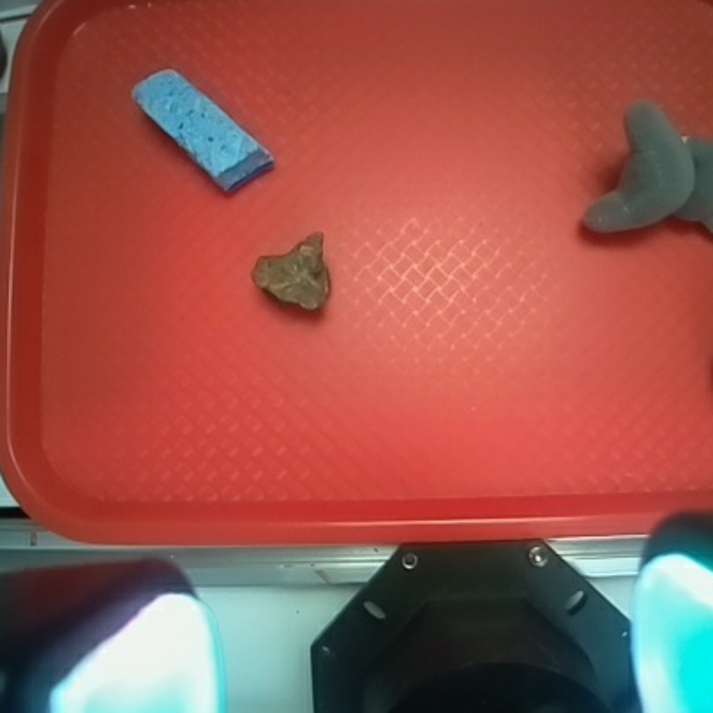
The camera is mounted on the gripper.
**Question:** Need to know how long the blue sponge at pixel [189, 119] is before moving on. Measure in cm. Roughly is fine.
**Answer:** ~7 centimeters

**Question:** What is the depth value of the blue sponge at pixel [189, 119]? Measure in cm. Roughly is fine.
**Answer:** ~27 centimeters

